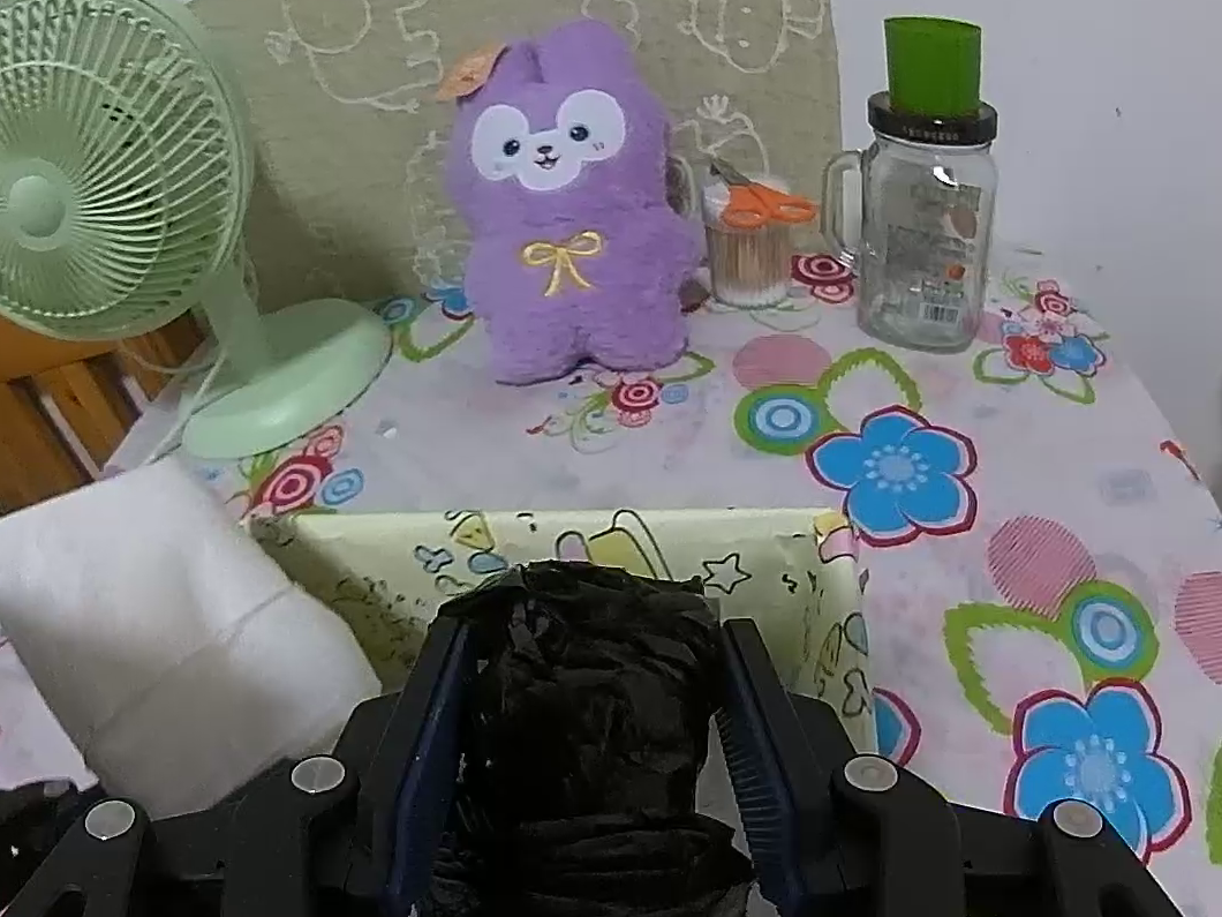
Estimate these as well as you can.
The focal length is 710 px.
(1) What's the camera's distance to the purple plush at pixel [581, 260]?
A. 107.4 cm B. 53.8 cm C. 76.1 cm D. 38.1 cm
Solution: D. 38.1 cm
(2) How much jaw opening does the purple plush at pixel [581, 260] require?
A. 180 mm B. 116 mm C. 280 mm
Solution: B. 116 mm
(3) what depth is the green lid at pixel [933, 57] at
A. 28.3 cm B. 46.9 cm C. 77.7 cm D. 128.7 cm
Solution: A. 28.3 cm
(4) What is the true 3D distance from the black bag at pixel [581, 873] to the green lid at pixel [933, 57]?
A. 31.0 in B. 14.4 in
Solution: B. 14.4 in
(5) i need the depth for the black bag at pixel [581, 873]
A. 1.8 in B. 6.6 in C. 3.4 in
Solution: C. 3.4 in
